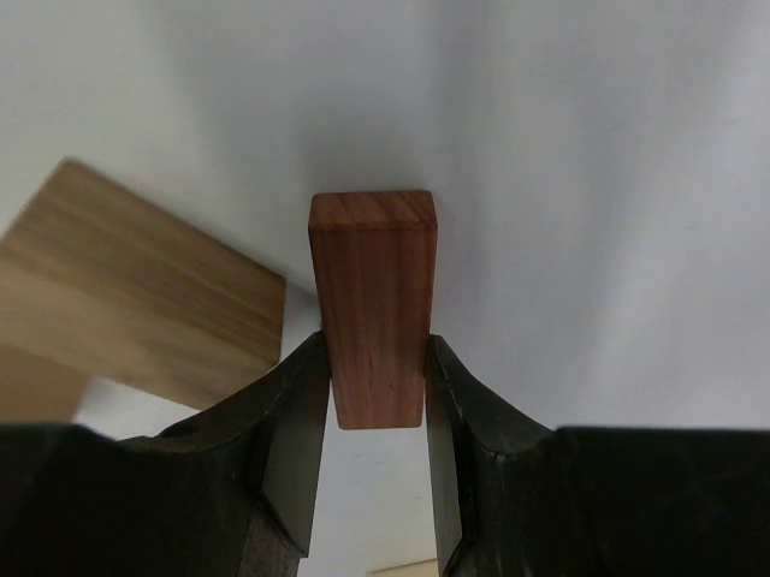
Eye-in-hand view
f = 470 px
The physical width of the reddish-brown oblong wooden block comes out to 3 centimetres.
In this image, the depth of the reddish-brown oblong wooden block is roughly 10 centimetres.
